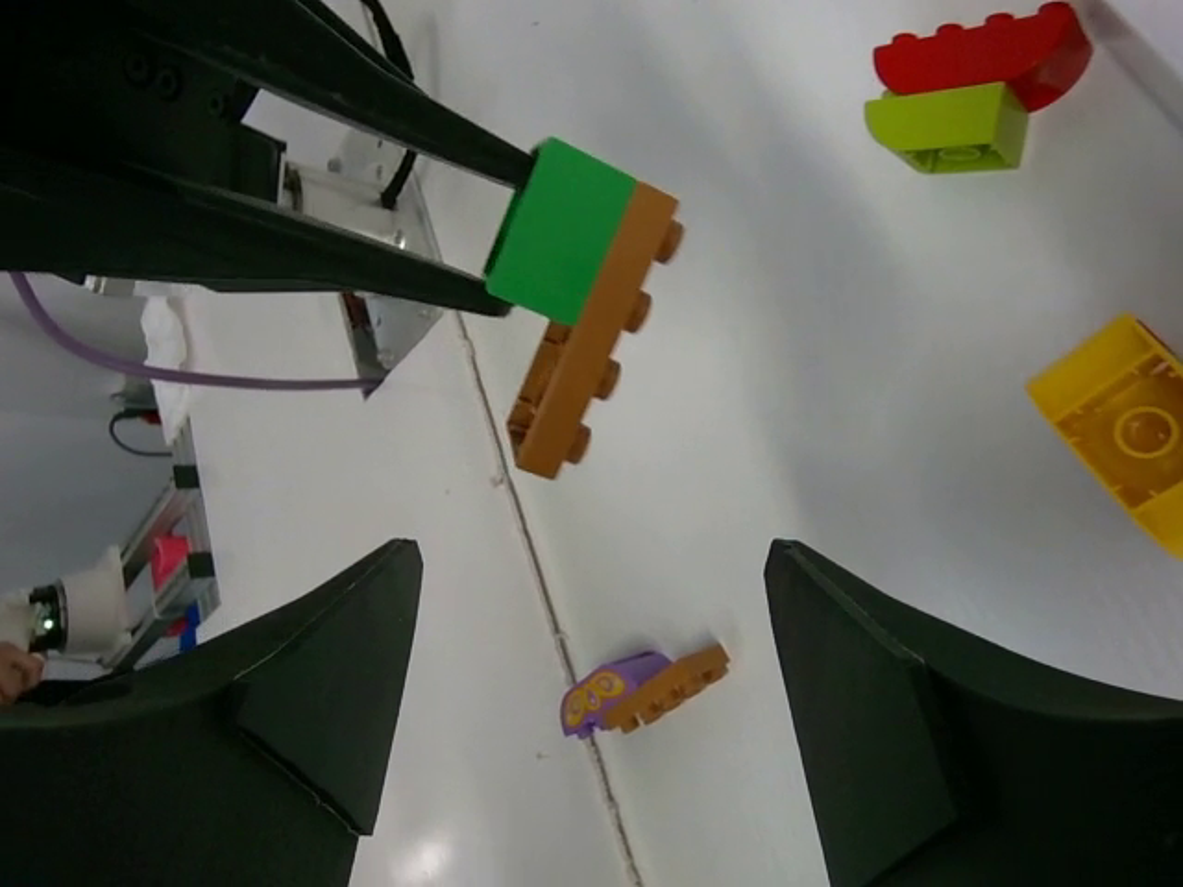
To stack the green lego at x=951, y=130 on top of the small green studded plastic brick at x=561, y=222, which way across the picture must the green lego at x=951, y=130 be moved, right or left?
Left
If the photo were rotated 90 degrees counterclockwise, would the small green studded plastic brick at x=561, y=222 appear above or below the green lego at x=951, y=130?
Below
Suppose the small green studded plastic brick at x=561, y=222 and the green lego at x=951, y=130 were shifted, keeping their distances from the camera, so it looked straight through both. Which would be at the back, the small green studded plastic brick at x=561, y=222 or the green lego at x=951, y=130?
The green lego
